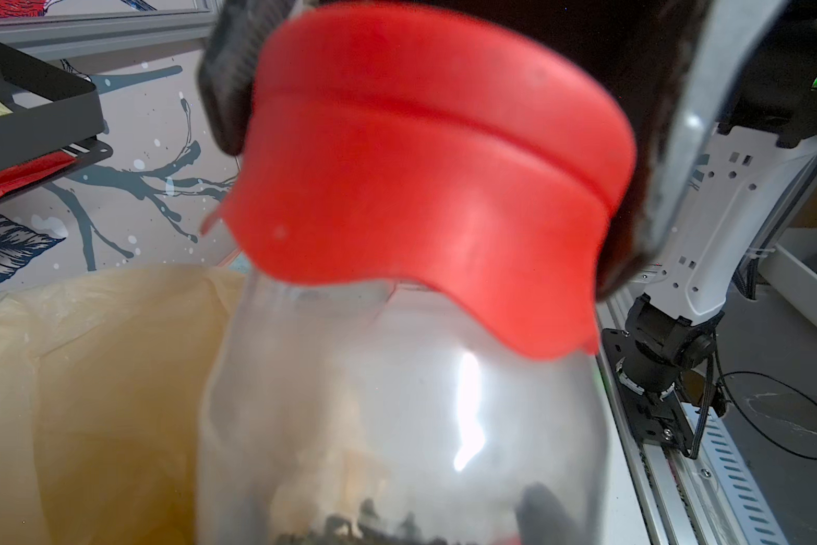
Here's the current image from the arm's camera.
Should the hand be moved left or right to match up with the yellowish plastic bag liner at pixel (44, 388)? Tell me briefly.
The yellowish plastic bag liner at pixel (44, 388)? left.
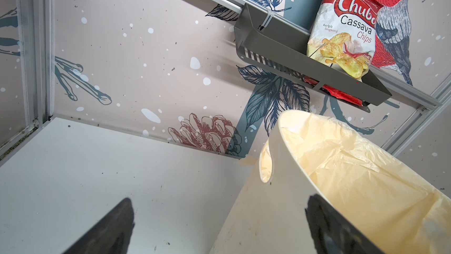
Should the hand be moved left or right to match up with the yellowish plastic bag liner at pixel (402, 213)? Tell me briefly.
The yellowish plastic bag liner at pixel (402, 213)? right.
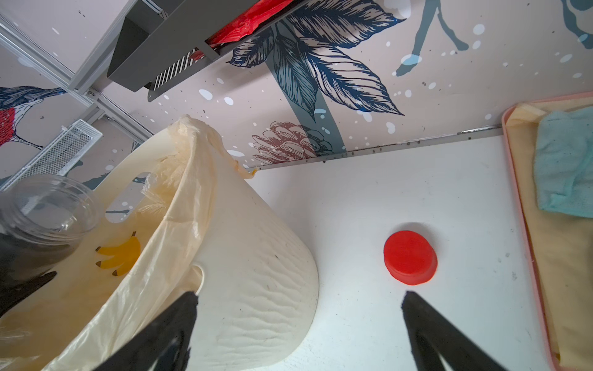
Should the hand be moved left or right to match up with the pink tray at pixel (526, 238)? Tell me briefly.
The pink tray at pixel (526, 238)? right.
